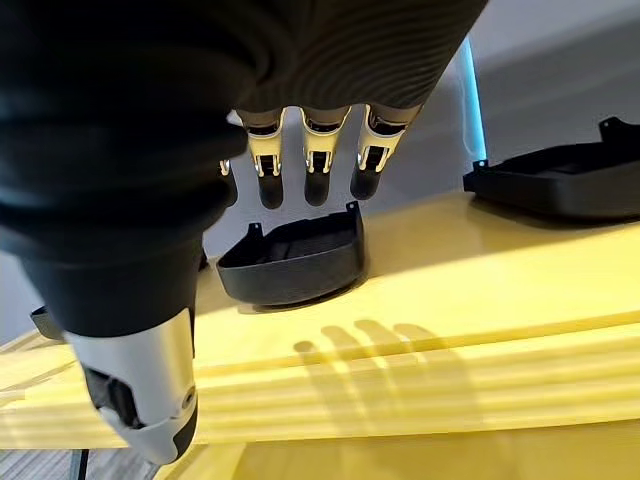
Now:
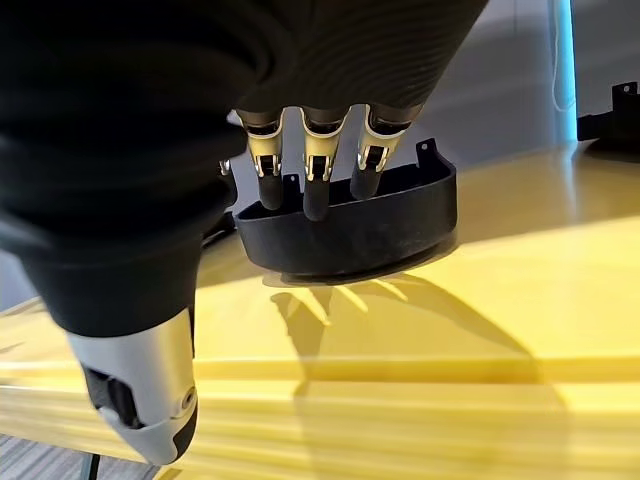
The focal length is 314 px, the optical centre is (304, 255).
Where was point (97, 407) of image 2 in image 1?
on the gripper
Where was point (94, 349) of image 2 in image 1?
on the gripper
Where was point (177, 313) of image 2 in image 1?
on the gripper
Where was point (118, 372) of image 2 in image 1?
on the gripper
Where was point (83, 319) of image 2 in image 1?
on the gripper
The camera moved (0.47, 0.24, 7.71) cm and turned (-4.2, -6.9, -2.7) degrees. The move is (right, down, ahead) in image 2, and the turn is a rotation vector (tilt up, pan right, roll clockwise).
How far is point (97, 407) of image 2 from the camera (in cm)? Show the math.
Same point in image 1: it moves with the camera, so can't triangulate
Depth ≈ 7.6 cm
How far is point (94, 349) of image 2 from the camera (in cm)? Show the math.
Same point in image 1: it moves with the camera, so can't triangulate
Depth ≈ 6.7 cm
